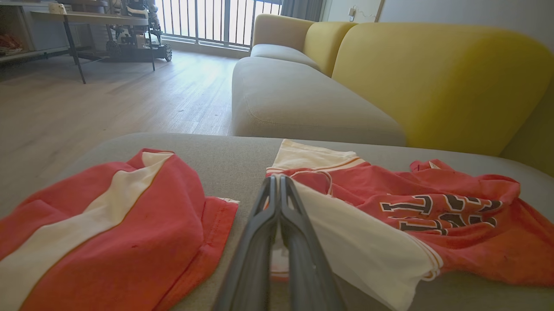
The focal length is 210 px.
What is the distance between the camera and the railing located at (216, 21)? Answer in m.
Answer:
2.93m.
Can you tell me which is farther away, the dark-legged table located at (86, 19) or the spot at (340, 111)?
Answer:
The dark-legged table located at (86, 19).
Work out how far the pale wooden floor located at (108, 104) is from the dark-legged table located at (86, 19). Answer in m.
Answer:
0.63m.
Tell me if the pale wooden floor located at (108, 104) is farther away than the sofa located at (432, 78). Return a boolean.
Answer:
True
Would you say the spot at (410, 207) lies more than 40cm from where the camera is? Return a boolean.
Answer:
False
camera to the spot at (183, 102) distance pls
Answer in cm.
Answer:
142cm.
